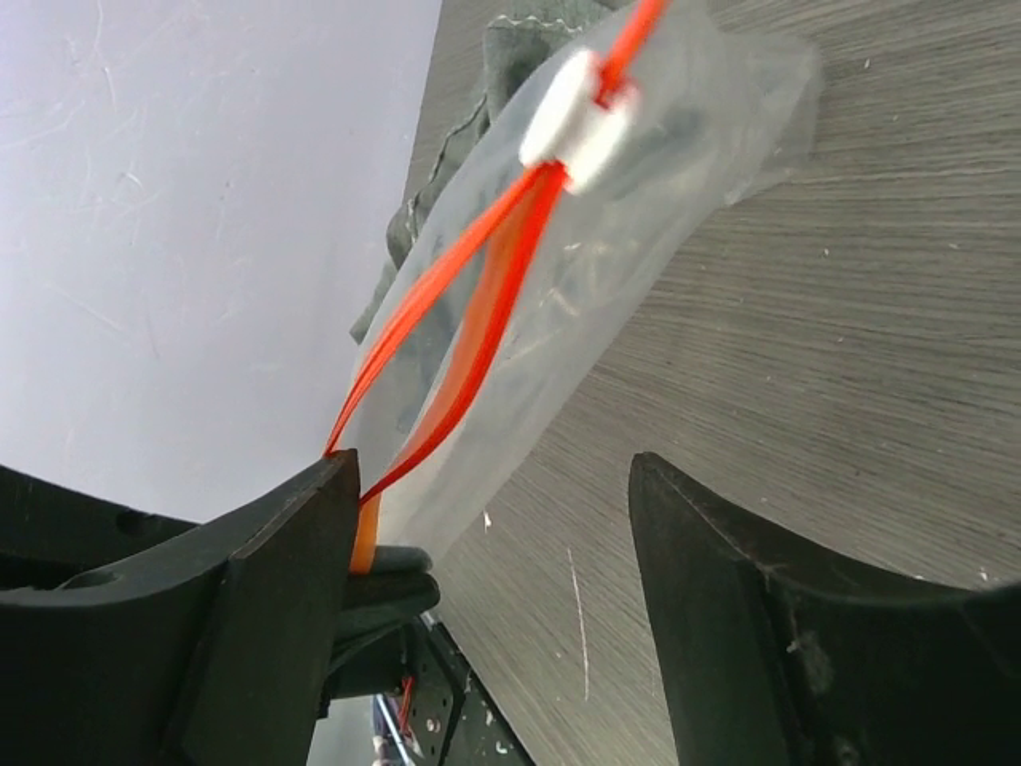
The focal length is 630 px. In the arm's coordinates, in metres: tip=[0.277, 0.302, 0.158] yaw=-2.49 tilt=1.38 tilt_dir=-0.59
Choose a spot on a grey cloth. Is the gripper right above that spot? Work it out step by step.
Grey cloth: pixel (533, 31)
Spot straight below the gripper: (848, 506)
Gap right in the image ≈ -0.142 m
Gap up in the image ≈ 0.337 m
Image right, in the arm's axes = (cos(yaw), sin(yaw)) = (cos(-2.49), sin(-2.49)) = (-0.795, -0.606)
Image up, in the arm's axes = (-sin(yaw), cos(yaw)) = (0.606, -0.795)
Move = gap right * image right + gap up * image up = -0.142 * (-0.795, -0.606) + 0.337 * (0.606, -0.795) = (0.317, -0.182) m
Goal = tip + move = (0.277, 0.302) + (0.317, -0.182) = (0.594, 0.120) m
Length of the move = sqrt(0.317^2 + (-0.182)^2) = 0.366 m
Lined up (within 0.02 m)? 0.366 >= 0.02, so no
